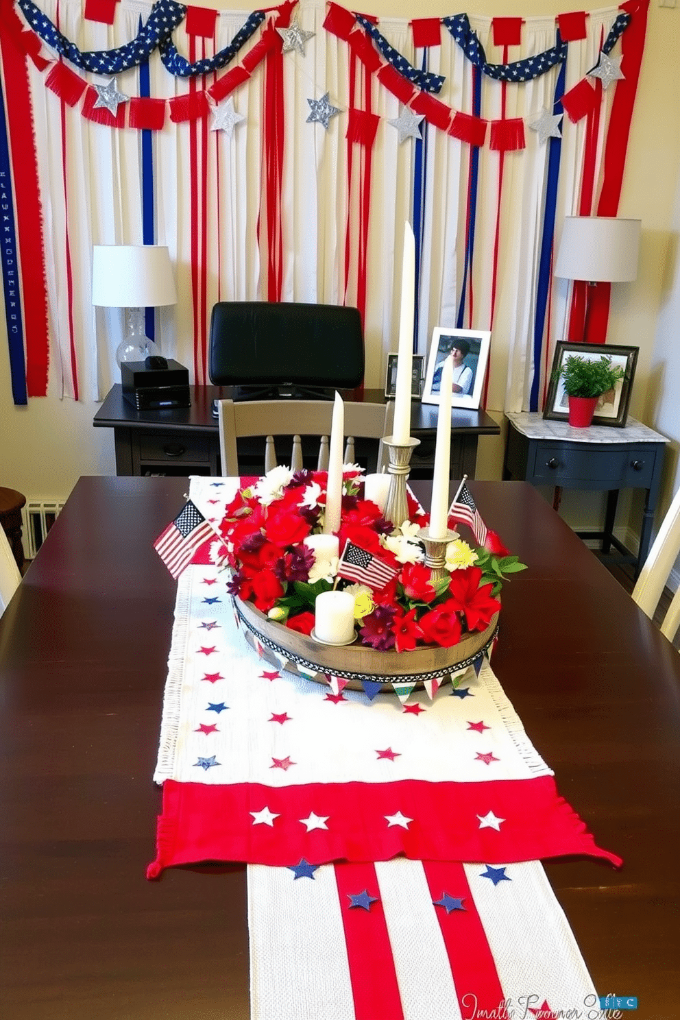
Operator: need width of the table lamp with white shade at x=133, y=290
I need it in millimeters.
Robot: 247 millimeters
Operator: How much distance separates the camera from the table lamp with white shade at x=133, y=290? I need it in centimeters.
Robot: 415.0 centimeters
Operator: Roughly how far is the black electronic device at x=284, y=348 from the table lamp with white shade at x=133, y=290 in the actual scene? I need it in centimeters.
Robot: 50.2 centimeters
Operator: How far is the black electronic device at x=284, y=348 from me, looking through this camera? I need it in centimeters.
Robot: 430.8 centimeters
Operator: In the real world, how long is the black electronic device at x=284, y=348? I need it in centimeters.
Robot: 47.1 centimeters
